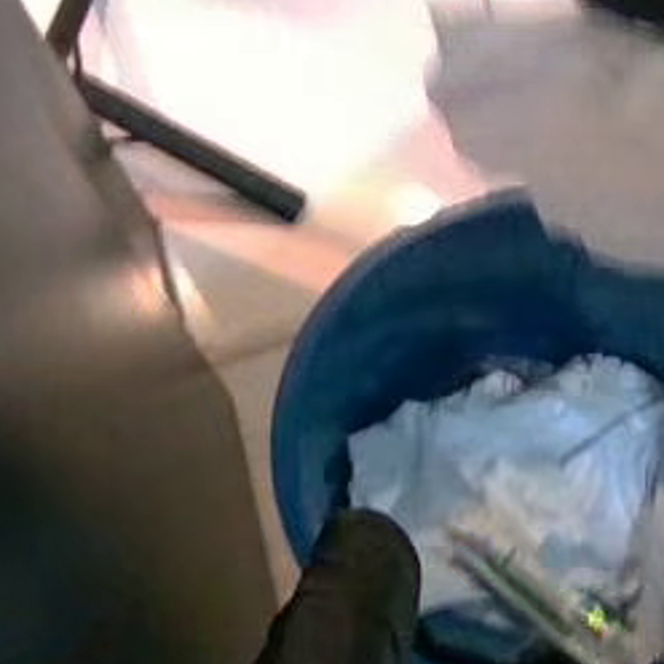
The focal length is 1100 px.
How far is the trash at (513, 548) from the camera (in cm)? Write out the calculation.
Physical span ~ 20.1 cm
Edges: (474, 657), (584, 358)
Span in pixels = sqrt((584 - 474)**2 + (657 - 358)**2) = 319 px
Distance = focal length * physical span / span in pixels = 1100 * 20.1 / 319 = 69.3 cm
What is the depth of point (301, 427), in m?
0.56
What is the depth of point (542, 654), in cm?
65.7
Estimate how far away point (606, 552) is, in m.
0.65
